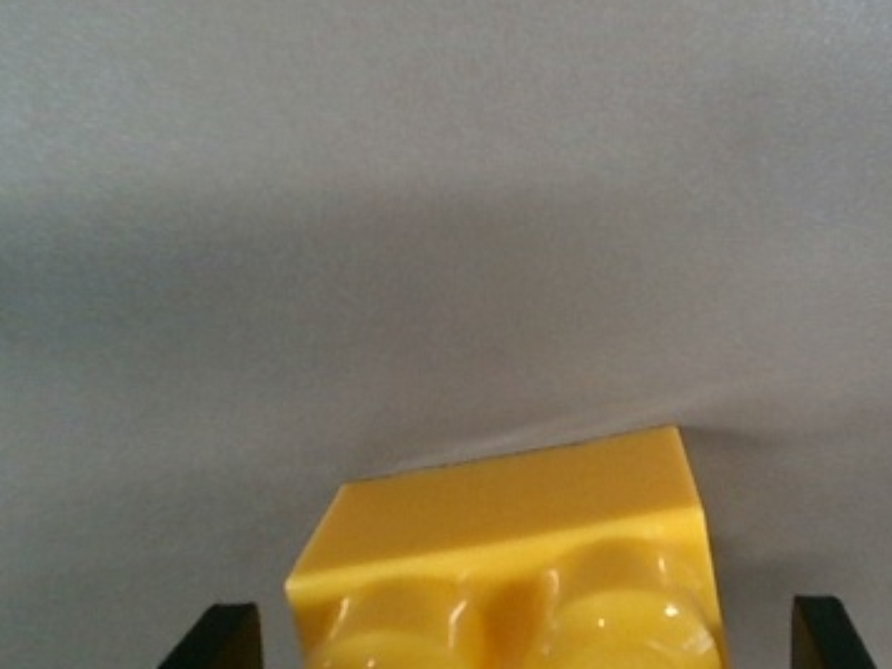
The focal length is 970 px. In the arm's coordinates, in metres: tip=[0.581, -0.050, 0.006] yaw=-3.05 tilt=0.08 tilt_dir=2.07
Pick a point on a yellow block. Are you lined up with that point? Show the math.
Yellow block: at (512, 610)
Going straight down, the gripper lands at: (530, 626)
Offset right in the image ≈ -0.001 m
Offset up in the image ≈ 0.014 m
Image right, in the arm's axes = (cos(yaw), sin(yaw)) = (cos(-3.05), sin(-3.05)) = (-0.996, -0.091)
Image up, in the arm's axes = (-sin(yaw), cos(yaw)) = (0.091, -0.996)
Move = offset right × image right + offset up × image up = -0.001 × (-0.996, -0.091) + 0.014 × (0.091, -0.996) = (0.002, -0.014) m
New position = tip + move = (0.581, -0.050) + (0.002, -0.014) = (0.583, -0.064) m
Length of the move = √(0.002² + (-0.014)²) = 0.014 m
Lined up (within 0.02 m)? 0.014 < 0.02, so yes
